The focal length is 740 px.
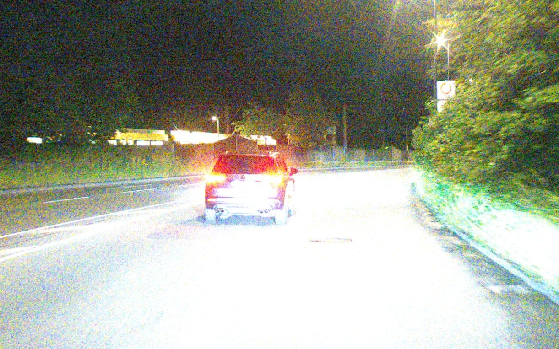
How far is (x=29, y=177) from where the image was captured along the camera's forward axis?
29.5 meters

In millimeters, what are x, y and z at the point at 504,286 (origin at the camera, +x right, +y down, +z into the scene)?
(2733, 1291, 8887)

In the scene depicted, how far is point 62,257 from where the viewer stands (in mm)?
11495

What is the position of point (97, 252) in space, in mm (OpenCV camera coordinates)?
(-2907, 1187, 12003)

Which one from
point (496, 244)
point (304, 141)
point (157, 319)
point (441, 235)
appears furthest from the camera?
point (304, 141)

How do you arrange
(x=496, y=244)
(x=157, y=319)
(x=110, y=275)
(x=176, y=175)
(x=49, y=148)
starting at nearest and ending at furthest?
(x=157, y=319) → (x=110, y=275) → (x=496, y=244) → (x=49, y=148) → (x=176, y=175)

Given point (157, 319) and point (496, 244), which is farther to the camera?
point (496, 244)

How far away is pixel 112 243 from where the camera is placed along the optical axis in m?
13.2

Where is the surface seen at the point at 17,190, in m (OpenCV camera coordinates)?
(-9.75, 0.56, 28.04)

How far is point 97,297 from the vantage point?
8.26m

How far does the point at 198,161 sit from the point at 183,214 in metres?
33.5

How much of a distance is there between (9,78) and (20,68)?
0.83 m

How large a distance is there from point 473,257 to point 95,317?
246 inches

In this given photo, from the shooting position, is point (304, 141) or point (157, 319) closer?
point (157, 319)

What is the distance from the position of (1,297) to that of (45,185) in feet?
74.9

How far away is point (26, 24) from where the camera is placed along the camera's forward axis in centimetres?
6154

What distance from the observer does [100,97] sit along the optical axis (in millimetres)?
43760

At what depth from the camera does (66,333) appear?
664cm

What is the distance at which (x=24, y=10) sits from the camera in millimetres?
63481

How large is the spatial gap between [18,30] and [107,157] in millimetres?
25933

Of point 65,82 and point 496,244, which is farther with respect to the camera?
point 65,82

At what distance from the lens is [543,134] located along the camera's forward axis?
35.8ft

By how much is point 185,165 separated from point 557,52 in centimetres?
3763
